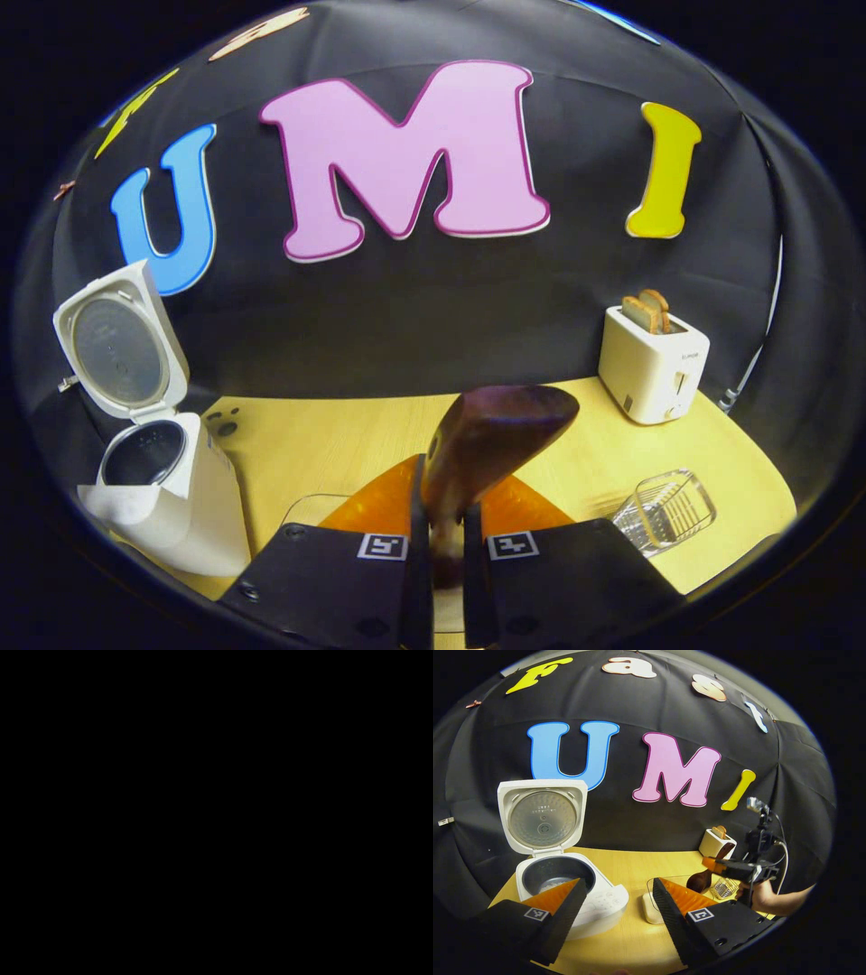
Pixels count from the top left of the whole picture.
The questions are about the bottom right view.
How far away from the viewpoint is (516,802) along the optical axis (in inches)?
9.19

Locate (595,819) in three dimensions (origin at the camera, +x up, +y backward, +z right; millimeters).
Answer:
(-34, -591, -233)

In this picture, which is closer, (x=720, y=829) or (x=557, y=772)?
(x=557, y=772)

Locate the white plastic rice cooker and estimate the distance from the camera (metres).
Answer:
(600, 906), 0.214 metres

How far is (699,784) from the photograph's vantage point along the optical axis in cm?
61.4

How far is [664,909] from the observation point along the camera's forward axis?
9.9 centimetres

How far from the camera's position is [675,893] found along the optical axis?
4.33 inches

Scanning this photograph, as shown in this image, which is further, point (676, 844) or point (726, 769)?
point (676, 844)

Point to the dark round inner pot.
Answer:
(556, 878)

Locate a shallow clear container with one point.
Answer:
[653, 903]

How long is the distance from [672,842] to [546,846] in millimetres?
622

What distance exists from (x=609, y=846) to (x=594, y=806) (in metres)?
0.27

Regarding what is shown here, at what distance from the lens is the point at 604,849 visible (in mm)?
702

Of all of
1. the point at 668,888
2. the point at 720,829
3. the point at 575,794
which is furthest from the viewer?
the point at 720,829

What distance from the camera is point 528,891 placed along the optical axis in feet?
0.65

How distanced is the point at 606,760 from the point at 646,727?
0.20 meters

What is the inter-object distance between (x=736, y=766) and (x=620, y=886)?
77.1cm

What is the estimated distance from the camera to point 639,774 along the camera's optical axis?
1.747 ft

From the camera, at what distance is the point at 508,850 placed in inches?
18.61

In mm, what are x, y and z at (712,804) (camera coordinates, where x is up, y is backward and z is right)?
(45, -702, 327)
